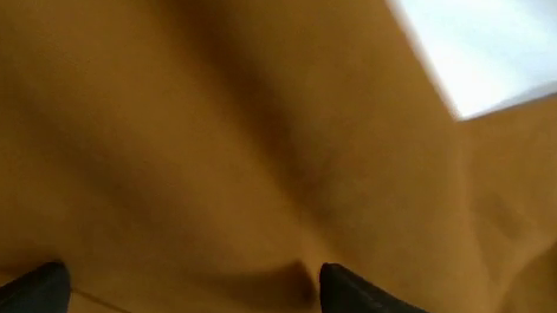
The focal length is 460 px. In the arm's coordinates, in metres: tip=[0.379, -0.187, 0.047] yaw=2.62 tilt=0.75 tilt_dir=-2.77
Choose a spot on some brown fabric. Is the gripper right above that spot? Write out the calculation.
Brown fabric: at (183, 132)
Where the gripper would land: (176, 259)
Gap right in the image: about 0.006 m
Gap up in the image: about 0.042 m
Image right, in the arm's axes = (cos(yaw), sin(yaw)) = (cos(2.62), sin(2.62)) = (-0.867, 0.498)
Image up, in the arm's axes = (-sin(yaw), cos(yaw)) = (-0.498, -0.867)
Move = gap right * image right + gap up * image up = 0.006 * (-0.867, 0.498) + 0.042 * (-0.498, -0.867) = (-0.026, -0.033) m
New position = tip + move = (0.379, -0.187) + (-0.026, -0.033) = (0.353, -0.220) m
Distance to move = sqrt((-0.026)^2 + (-0.033)^2) = 0.042 m
Lined up (within 0.02 m)? 0.042 >= 0.02, so no
